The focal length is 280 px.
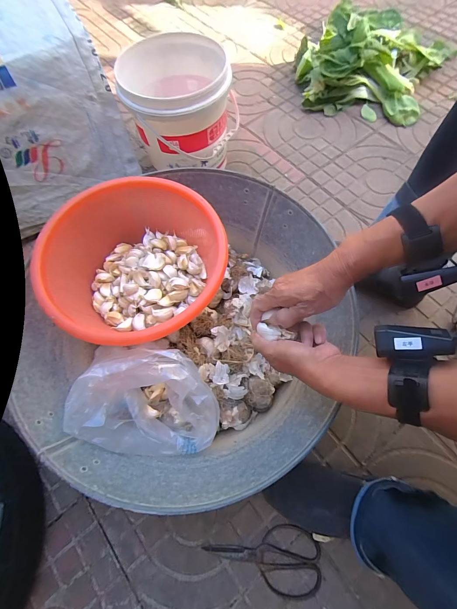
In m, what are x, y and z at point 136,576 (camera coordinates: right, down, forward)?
(-0.162, 0.481, 0.499)

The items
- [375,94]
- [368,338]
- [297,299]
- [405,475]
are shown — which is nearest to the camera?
[297,299]

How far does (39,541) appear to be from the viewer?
531 mm

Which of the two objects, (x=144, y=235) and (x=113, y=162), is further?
(x=113, y=162)

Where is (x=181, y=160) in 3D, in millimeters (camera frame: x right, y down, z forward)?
(-121, -377, 738)

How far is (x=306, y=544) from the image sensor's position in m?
0.501

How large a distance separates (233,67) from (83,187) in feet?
2.554

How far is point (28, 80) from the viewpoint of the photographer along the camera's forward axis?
0.571 m

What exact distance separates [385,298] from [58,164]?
852 millimetres

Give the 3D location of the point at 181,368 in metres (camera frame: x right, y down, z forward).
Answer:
(-0.073, 0.100, 0.438)

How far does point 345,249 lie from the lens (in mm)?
357

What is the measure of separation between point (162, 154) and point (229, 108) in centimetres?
39.4

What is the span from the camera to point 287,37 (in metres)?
1.127

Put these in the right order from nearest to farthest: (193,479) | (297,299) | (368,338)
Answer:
(297,299), (193,479), (368,338)

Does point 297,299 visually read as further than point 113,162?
No

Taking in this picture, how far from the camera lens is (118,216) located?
606mm

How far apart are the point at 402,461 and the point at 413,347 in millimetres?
389

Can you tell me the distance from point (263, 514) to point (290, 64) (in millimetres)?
1404

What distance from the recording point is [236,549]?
1.651 feet

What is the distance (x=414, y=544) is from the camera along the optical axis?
281mm

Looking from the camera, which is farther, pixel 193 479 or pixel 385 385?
pixel 193 479

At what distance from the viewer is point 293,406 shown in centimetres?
49.8

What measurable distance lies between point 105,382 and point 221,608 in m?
0.433
